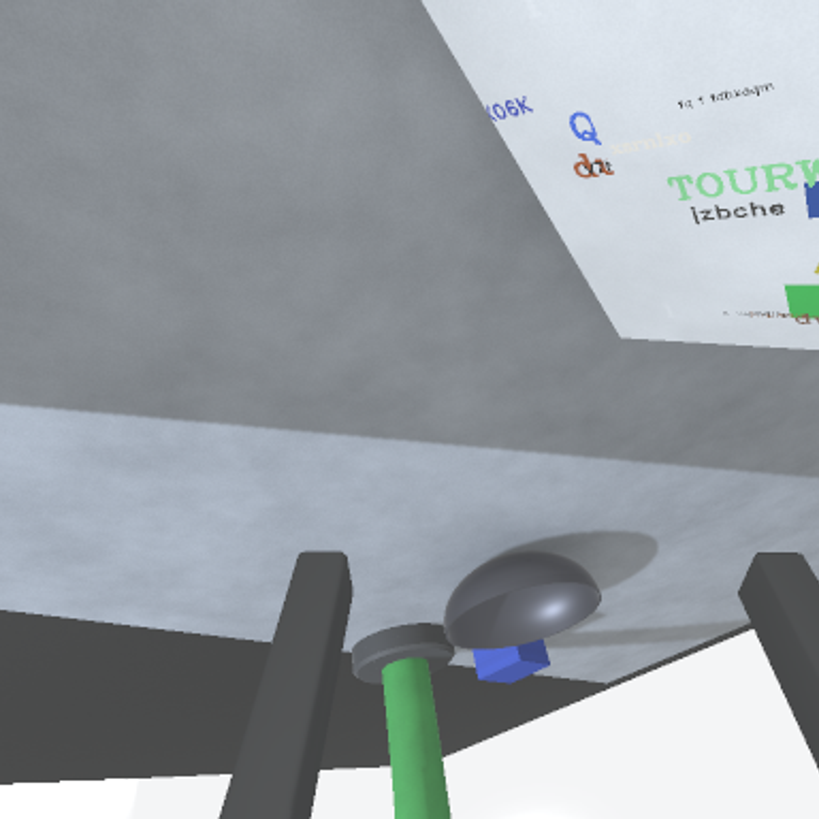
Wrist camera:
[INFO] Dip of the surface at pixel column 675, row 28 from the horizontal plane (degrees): 42°
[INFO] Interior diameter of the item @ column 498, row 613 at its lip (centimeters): 11.2 centimeters
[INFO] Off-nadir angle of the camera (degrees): 49°
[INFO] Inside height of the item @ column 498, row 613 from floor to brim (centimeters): 3.7 centimeters
